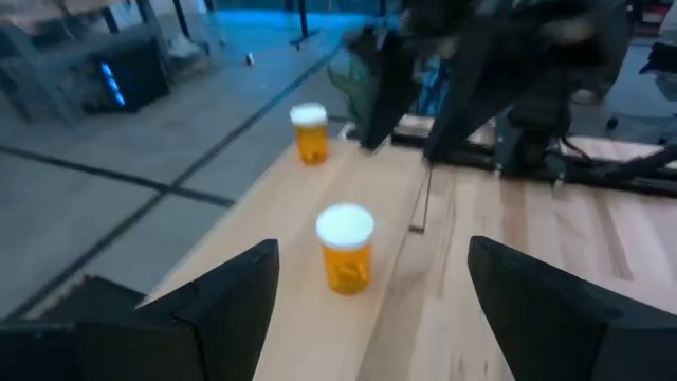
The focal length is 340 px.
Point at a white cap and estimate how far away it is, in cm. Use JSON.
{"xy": [344, 227], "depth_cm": 26.7}
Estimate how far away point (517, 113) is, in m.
0.603
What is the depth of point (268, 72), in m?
3.625
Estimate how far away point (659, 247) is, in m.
0.505
